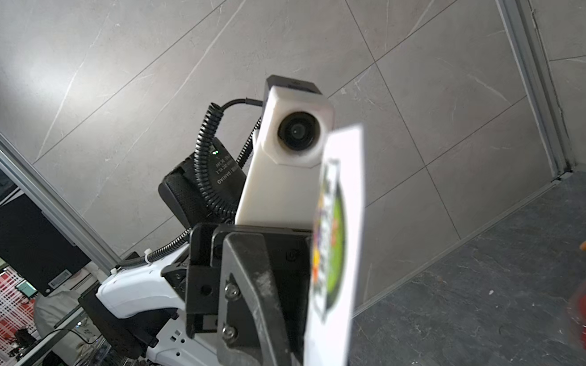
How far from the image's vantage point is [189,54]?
2.088 feet

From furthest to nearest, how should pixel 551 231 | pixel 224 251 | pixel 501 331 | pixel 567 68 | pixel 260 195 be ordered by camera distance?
pixel 567 68 → pixel 551 231 → pixel 501 331 → pixel 260 195 → pixel 224 251

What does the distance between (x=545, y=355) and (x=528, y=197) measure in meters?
0.414

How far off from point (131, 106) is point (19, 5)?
0.233m

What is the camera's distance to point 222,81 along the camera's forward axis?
2.127 ft

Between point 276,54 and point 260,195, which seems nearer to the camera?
point 260,195

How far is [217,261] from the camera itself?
16.6 cm

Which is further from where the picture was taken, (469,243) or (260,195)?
(469,243)

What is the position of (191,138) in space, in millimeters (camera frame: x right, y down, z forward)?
(-215, -85, 668)

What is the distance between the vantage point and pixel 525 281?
0.500 m

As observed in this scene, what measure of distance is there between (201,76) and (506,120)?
0.686 metres

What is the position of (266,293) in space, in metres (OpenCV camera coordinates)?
(-0.011, 0.043, 0.122)

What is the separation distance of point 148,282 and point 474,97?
2.366ft

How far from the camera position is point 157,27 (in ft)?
2.053

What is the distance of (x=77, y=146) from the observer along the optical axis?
26.03 inches

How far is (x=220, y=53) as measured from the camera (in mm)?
639

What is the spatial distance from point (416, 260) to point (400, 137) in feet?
0.990

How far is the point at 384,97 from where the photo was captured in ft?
2.190

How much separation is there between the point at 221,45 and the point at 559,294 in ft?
2.404

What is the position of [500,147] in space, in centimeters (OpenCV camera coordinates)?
(49.8, -7.6, 70.2)

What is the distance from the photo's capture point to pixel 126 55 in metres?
0.633

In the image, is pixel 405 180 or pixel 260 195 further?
pixel 405 180

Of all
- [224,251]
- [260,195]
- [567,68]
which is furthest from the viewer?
[567,68]
